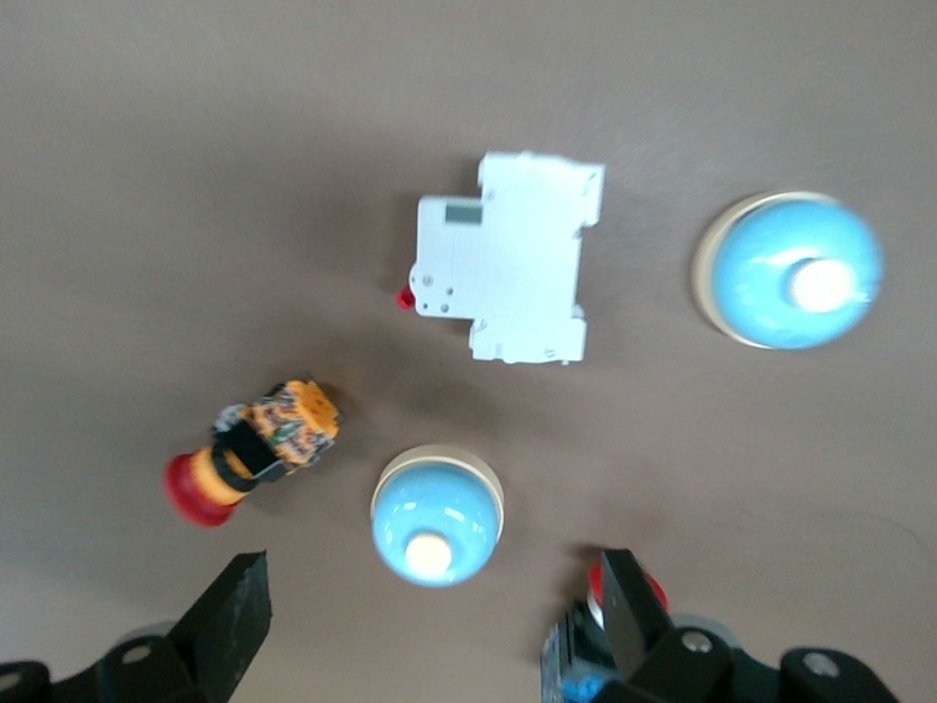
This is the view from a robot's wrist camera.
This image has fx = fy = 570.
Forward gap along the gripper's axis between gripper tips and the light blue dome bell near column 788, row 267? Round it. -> 0.05 m.
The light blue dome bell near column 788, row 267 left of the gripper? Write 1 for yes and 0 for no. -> 0
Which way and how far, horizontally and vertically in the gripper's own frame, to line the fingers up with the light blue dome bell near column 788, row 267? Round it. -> 0.13 m to the right / 0.09 m up.
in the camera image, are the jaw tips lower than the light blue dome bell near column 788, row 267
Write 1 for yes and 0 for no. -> 1.
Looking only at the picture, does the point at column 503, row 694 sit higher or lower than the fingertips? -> Lower.
